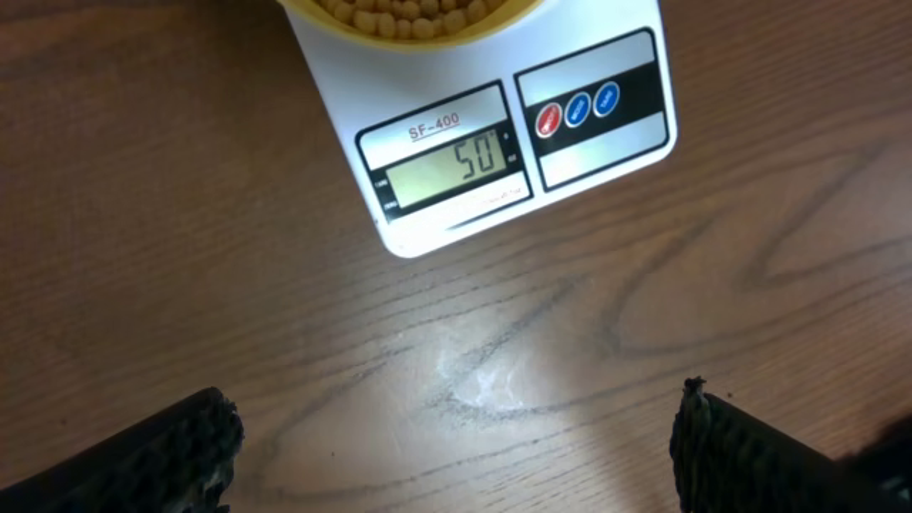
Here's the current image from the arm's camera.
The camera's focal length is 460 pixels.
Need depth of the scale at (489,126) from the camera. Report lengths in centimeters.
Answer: Approximately 20.4cm
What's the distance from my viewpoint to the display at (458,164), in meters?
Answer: Approximately 0.206m
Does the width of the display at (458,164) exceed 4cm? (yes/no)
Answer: No
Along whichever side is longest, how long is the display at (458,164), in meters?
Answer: Approximately 0.052m
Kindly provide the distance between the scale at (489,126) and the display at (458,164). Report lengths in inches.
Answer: Approximately 0.9in
